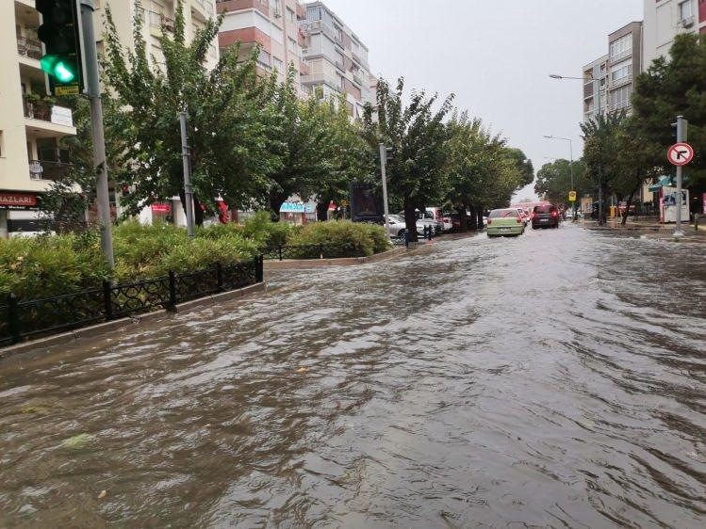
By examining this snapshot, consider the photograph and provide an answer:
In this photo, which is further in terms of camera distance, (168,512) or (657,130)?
(657,130)

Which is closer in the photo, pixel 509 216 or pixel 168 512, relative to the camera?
pixel 168 512

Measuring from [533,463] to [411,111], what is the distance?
97.1 feet

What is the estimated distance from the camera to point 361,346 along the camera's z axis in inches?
264

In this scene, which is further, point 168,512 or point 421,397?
point 421,397

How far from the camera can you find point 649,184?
49708 mm

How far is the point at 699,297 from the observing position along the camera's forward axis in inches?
355

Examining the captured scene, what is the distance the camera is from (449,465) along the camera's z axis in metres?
3.49

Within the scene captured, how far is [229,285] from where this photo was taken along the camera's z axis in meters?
12.2

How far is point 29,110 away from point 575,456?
32.2 meters

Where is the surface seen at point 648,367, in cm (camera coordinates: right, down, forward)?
(273, 95, 537)

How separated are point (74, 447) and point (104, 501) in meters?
0.99

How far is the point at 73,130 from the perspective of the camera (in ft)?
101

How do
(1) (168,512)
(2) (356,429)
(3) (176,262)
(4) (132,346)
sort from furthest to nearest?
(3) (176,262)
(4) (132,346)
(2) (356,429)
(1) (168,512)

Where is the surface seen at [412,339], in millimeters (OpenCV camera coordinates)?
(714, 901, 6973)

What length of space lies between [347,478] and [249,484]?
0.57 metres

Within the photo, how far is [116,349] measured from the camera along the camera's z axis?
727 centimetres

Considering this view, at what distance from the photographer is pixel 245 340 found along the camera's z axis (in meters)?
7.48

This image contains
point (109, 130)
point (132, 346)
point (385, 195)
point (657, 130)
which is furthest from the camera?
point (657, 130)

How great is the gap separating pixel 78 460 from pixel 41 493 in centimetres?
45

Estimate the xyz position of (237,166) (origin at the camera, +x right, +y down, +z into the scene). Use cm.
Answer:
(-355, -302, 1778)

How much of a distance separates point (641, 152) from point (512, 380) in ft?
103

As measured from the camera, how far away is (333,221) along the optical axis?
21812mm
